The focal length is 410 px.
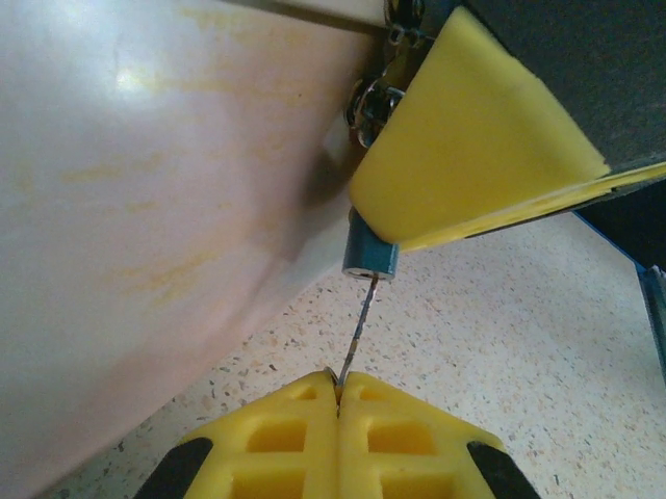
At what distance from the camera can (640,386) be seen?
1.041 feet

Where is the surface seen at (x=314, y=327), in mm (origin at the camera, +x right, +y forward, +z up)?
(-9, 192, -37)

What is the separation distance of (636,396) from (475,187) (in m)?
0.335

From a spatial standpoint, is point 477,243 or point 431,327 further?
point 477,243

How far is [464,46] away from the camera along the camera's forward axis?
0.207 ft

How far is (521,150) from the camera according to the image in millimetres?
62

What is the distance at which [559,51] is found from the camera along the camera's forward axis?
0.061 m

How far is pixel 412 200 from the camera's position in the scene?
0.243 ft

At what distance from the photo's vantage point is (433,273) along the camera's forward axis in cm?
27.8

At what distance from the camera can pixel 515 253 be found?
376mm

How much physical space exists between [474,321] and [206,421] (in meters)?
0.184

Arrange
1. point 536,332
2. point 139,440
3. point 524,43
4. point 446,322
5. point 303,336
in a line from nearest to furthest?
point 524,43
point 139,440
point 303,336
point 446,322
point 536,332

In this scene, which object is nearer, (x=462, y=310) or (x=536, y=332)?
(x=462, y=310)

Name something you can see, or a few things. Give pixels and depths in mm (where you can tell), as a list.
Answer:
- small bluish-grey padlock [372, 257]: 82 mm
- pink tin [156, 208]
- key [360, 323]

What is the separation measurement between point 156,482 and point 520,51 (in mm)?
81

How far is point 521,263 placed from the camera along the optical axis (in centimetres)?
36.6

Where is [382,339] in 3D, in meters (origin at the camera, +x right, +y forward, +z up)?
(0.026, 0.209, -0.047)

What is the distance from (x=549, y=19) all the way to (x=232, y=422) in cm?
8.3
